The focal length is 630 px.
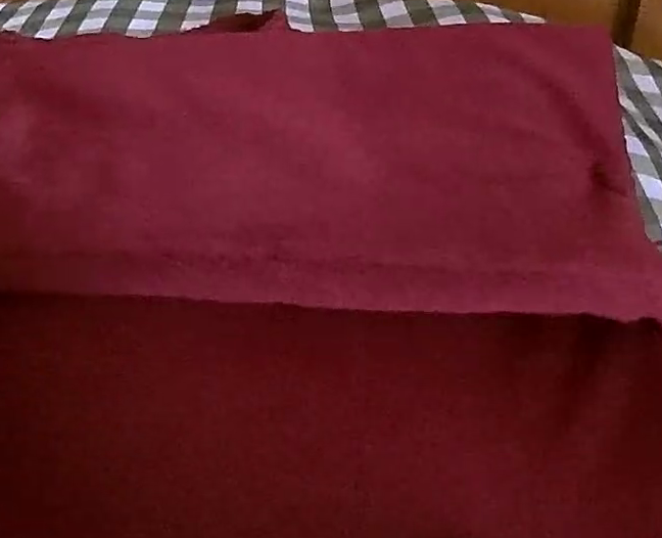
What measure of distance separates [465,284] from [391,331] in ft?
0.07

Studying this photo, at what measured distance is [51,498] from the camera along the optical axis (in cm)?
10.4

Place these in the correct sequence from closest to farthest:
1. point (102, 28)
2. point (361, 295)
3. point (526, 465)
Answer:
point (526, 465)
point (361, 295)
point (102, 28)

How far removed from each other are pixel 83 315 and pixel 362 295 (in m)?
0.07

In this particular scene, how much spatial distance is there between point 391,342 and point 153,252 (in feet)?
0.20

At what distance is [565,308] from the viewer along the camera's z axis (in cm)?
14.5

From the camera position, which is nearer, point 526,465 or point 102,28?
point 526,465

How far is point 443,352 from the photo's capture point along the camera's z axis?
138mm

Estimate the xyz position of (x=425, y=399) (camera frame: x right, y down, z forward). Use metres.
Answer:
(0.020, 0.026, 0.128)

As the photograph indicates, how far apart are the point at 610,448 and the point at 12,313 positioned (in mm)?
142

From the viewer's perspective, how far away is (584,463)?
0.387ft

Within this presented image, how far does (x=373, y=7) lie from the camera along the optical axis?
0.36 m

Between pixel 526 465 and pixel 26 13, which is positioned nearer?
pixel 526 465

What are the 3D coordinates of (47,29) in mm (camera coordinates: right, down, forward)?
(-158, -151, 327)

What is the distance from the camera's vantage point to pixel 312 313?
0.473ft

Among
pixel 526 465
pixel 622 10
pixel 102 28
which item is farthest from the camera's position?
pixel 622 10

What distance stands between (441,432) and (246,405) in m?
0.04

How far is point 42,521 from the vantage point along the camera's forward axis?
0.327 feet

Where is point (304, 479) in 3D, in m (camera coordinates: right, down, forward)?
(-0.004, 0.039, 0.112)

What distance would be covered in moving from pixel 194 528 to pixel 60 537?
2.5cm

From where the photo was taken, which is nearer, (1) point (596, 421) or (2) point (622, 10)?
(1) point (596, 421)

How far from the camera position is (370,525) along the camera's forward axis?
0.346ft

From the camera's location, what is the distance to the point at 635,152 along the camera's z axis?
25.2 cm
